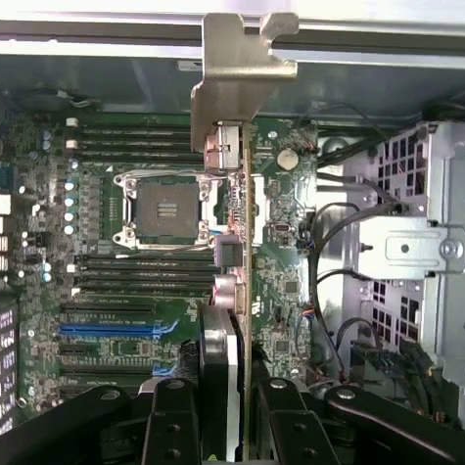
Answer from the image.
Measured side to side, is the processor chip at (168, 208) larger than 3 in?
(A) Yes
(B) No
(B) No

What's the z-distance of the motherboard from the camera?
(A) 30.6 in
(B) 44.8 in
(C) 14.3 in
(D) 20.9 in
(C) 14.3 in

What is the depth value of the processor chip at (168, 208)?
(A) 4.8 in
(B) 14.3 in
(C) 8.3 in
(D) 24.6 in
(B) 14.3 in

